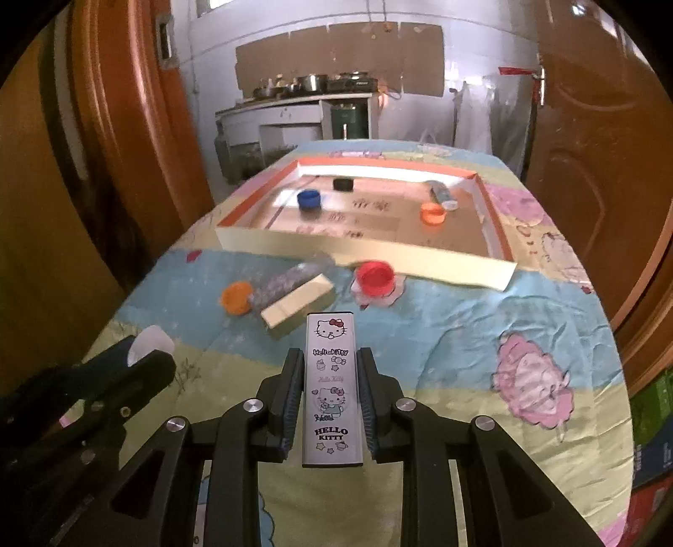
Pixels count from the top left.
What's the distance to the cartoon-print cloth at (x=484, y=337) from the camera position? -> 0.17 metres
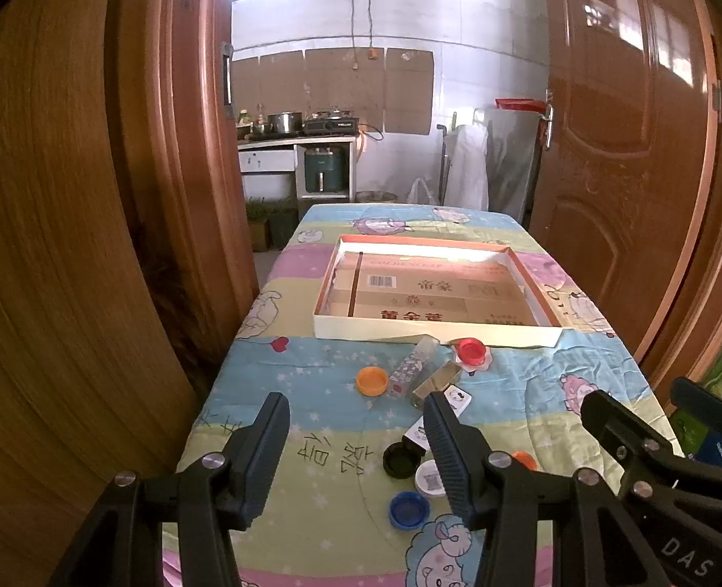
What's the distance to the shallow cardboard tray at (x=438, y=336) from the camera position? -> 0.34 metres
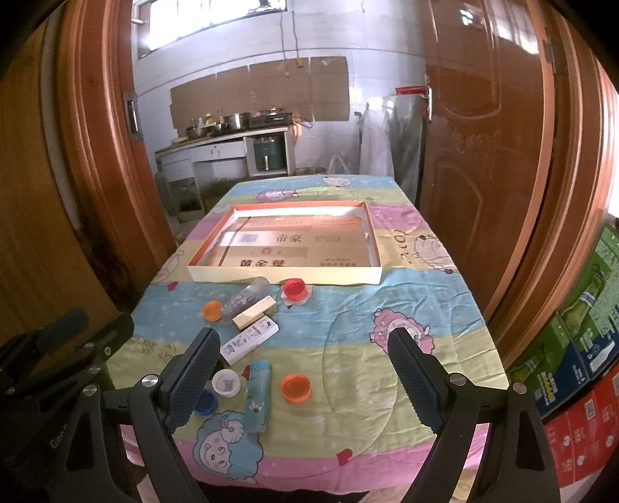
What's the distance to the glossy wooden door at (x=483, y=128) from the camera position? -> 0.48 metres
